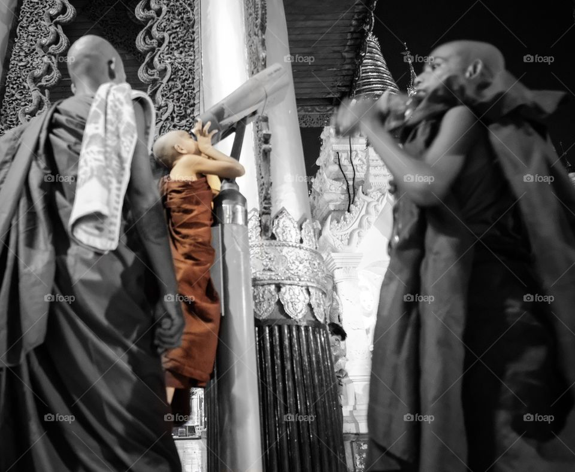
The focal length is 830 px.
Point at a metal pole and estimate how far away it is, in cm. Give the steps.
Position in the image: (236, 341)
Endpoints: (229, 180), (239, 470)
Apparent size = sqrt((239 - 229)^2 + (470 - 180)^2) = 290 px
True size: about 121.2 cm
Depth = focal length * true size / apparent size = 830 * 121.2 / 290 = 346.9 cm
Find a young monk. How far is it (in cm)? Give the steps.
Position in the image: (191, 247)
Endpoints: (187, 401), (196, 123)
Apparent size = sqrt((196 - 187)^2 + (401 - 123)^2) = 278 px
True size: about 114.4 cm
Depth = focal length * true size / apparent size = 830 * 114.4 / 278 = 341.6 cm
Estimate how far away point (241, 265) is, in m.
3.594
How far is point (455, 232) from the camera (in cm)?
217.4
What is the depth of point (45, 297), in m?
3.031
